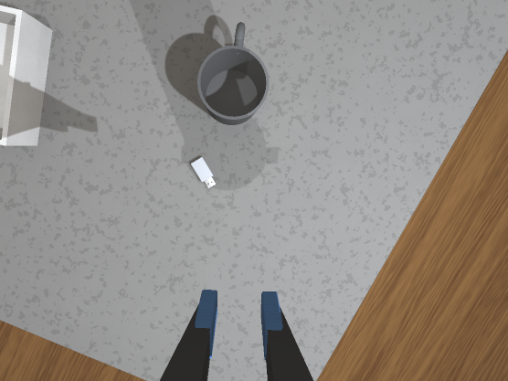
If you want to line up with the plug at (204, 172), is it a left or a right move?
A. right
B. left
B
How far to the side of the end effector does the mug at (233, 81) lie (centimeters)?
1.2 centimeters to the left
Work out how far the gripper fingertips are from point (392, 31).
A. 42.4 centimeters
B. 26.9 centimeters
A
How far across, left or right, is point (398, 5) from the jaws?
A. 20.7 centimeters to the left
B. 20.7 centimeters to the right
B
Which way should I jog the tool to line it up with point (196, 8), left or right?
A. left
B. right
A
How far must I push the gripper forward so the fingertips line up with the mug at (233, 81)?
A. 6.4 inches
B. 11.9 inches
B
